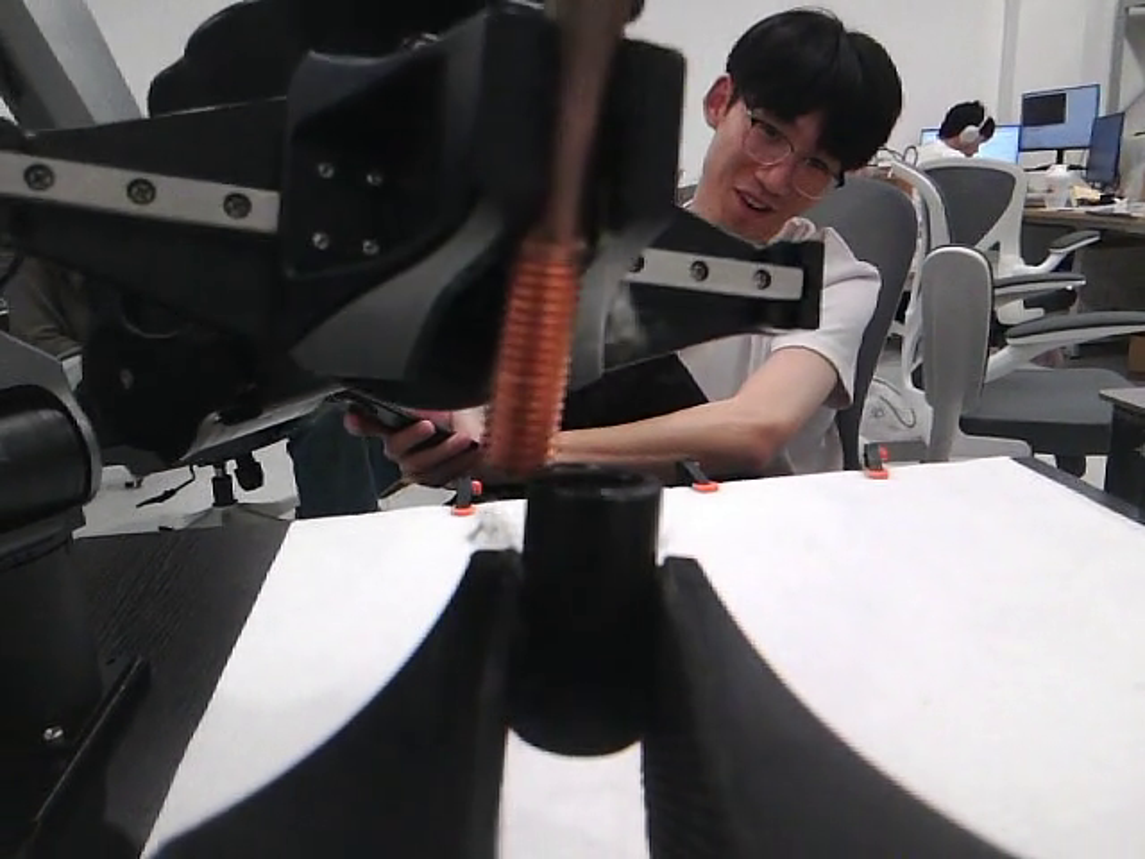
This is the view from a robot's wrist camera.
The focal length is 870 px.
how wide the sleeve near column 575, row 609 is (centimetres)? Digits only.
1.5

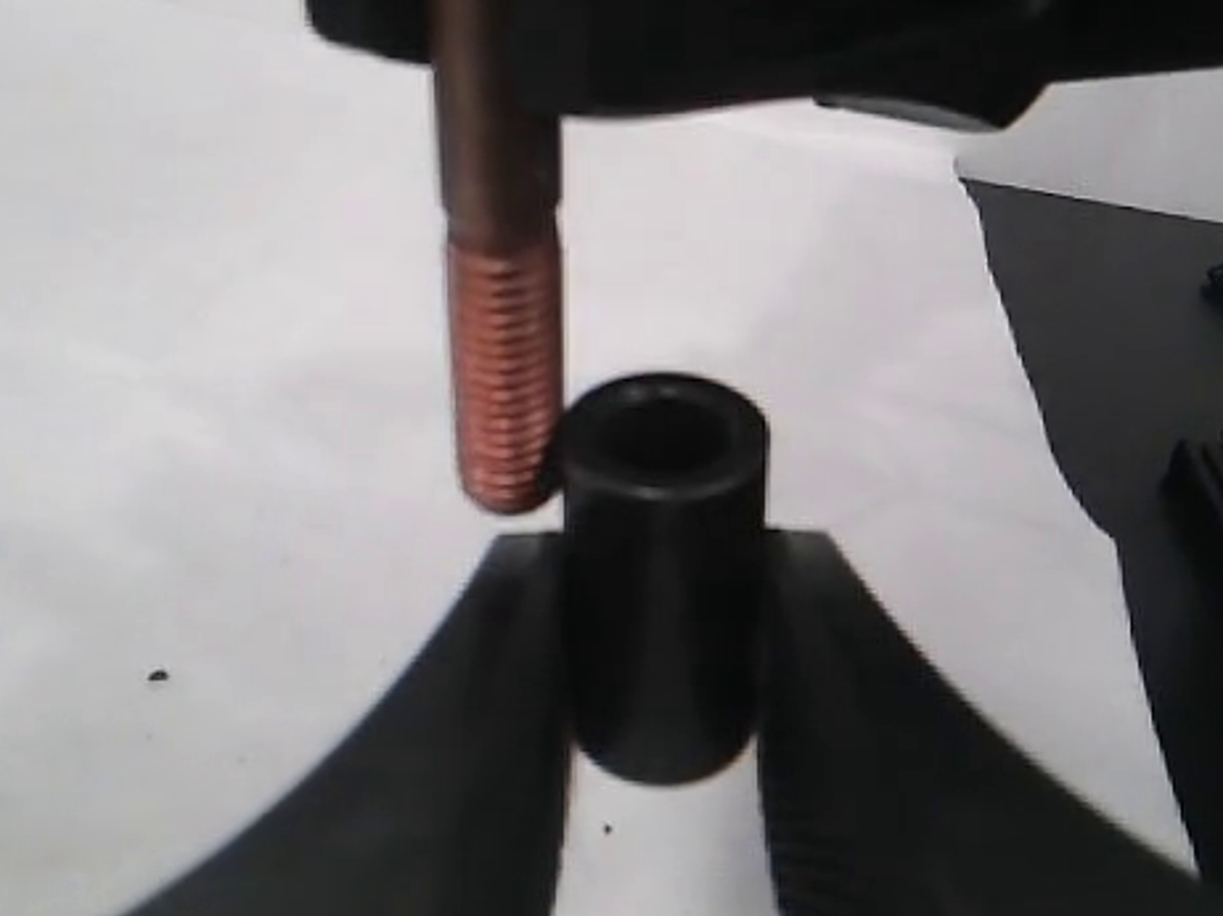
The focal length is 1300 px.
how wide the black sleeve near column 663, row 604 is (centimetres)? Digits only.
1.7

